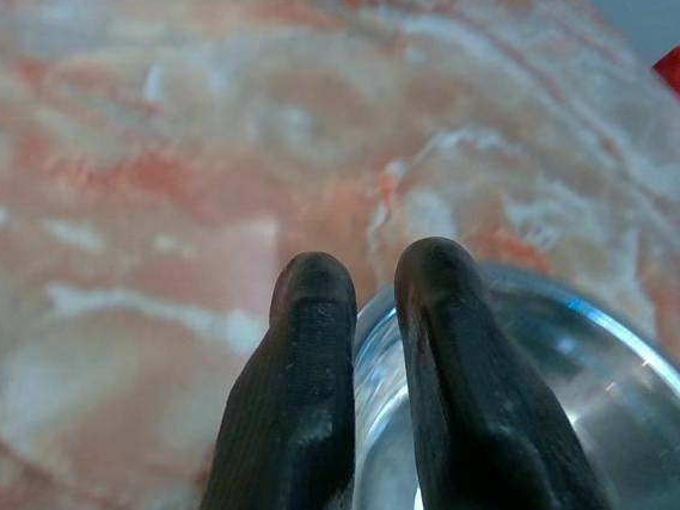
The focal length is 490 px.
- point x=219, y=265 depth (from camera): 195 millimetres
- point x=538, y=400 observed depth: 61 millimetres
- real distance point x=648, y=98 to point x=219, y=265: 503 millimetres
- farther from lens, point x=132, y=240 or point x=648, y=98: point x=648, y=98
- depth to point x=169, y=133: 232 millimetres
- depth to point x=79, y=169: 202 millimetres
